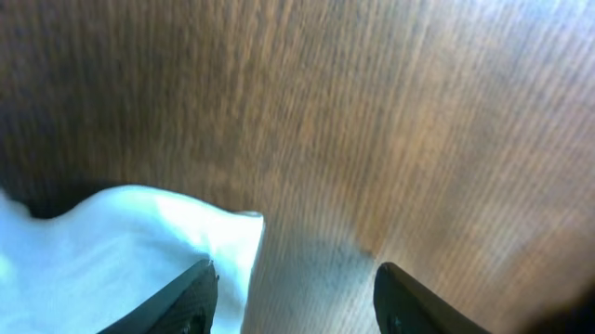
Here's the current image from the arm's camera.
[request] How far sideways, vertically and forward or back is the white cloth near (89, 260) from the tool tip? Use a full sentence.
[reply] Shift 64 mm to the left, 6 mm up and 0 mm forward.
